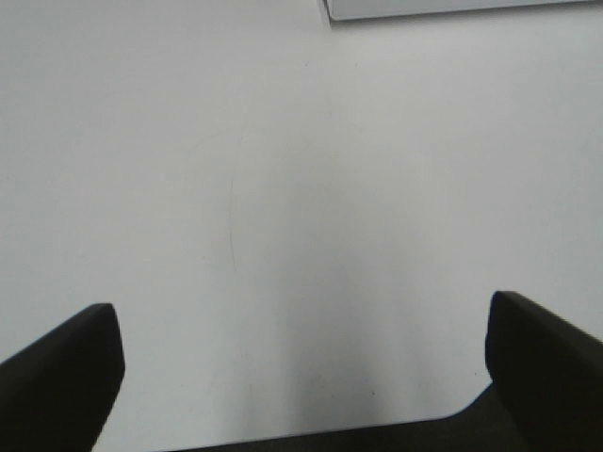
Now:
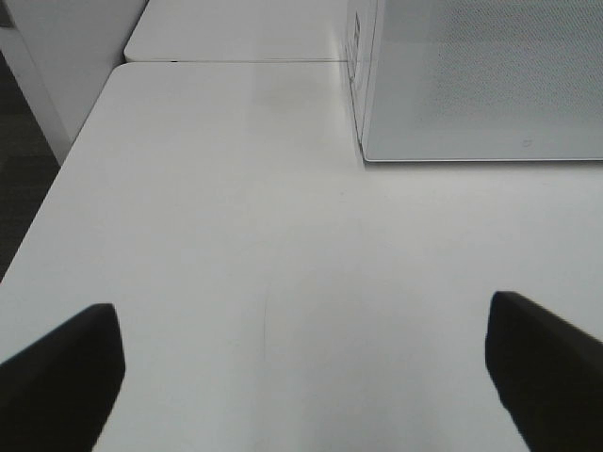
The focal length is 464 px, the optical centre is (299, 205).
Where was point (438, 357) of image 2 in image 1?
[420, 243]
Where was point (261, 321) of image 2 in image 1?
[225, 223]
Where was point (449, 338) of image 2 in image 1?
[431, 221]
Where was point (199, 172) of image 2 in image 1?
[127, 44]
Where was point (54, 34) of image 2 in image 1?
out of view
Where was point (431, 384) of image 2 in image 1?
[413, 273]
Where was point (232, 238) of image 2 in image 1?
[179, 127]
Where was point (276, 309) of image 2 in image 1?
[240, 207]
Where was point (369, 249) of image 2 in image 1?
[341, 127]
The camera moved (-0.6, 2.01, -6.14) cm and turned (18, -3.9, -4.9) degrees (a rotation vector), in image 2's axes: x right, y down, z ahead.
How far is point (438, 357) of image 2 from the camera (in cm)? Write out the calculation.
Match in image 1: (420, 243)
Lens distortion: small
Corrected for the turn = (420, 243) rotated by (-18, 3.9, 4.9) degrees = (456, 415)
Parallax in y = 415 - 357 = 58 px
Pixels from centre = 415 - 205 = 210 px
Depth = (focal length × move down - pixels from centre × move ahead) / parallax = (464 × 2.01 - 210 × (-6.14)) / 58 = (932.64 - (-1289.4)) / 58 = 2222.04 / 58 = 38.3 cm
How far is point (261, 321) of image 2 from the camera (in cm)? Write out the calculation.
Match in image 1: (225, 223)
Lens distortion: small
Corrected for the turn = (225, 223) rotated by (-18, 3.9, 4.9) degrees = (246, 369)
Parallax in y = 369 - 321 = 48 px
Pixels from centre = 369 - 205 = 164 px
Depth = (focal length × move down - pixels from centre × move ahead) / parallax = (464 × 2.01 - 164 × (-6.14)) / 48 = (932.64 - (-1006.96)) / 48 = 1939.6 / 48 = 40.4 cm
